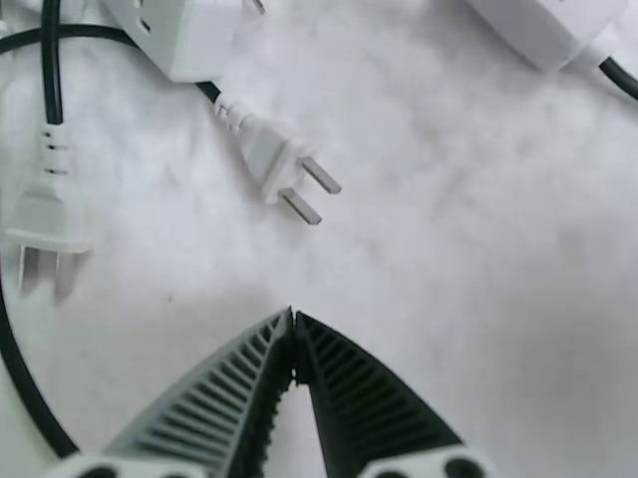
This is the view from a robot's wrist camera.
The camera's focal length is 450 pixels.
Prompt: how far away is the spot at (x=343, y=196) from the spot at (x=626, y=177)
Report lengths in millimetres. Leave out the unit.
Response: 86

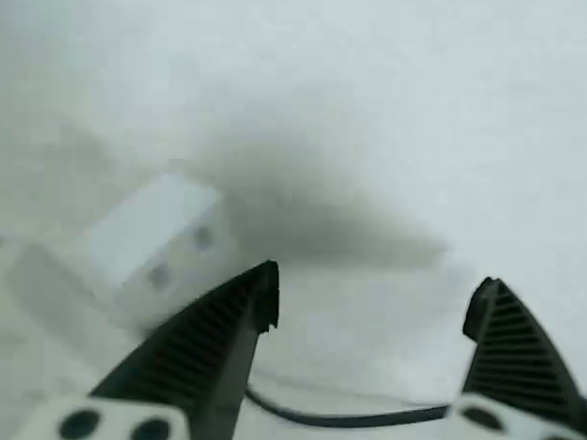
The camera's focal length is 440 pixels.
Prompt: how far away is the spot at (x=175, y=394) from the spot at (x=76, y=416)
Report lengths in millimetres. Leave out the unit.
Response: 18

